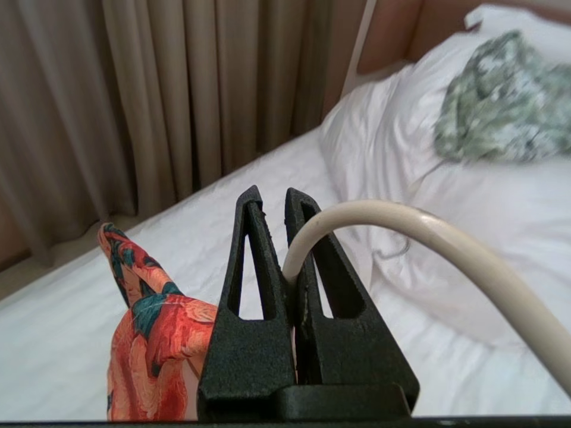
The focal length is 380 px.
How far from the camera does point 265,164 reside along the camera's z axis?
1296 millimetres

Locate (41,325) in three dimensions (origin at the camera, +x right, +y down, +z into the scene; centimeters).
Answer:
(-54.1, 24.8, 79.8)

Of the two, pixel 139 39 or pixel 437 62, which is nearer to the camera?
pixel 437 62

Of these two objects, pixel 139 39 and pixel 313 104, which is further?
pixel 313 104

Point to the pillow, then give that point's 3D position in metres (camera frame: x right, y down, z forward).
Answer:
[461, 196], at (0.382, -0.039, 0.874)

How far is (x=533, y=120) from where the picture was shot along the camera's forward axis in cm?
82.2

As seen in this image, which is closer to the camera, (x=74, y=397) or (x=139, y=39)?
(x=74, y=397)

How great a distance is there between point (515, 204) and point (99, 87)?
1500 mm

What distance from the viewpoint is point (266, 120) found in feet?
6.84

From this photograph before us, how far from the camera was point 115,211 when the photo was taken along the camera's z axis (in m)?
1.89

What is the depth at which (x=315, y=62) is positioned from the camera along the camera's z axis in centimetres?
204.4

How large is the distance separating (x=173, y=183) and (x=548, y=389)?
1589 mm

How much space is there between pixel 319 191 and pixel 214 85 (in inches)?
31.38

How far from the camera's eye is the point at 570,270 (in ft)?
2.68

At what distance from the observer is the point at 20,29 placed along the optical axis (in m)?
1.22

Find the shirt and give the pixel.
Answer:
(152, 333)

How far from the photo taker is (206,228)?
106.8 cm

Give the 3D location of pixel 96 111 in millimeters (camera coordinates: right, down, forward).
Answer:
(-807, -439, 1563)

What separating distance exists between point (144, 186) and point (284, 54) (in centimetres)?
94.8
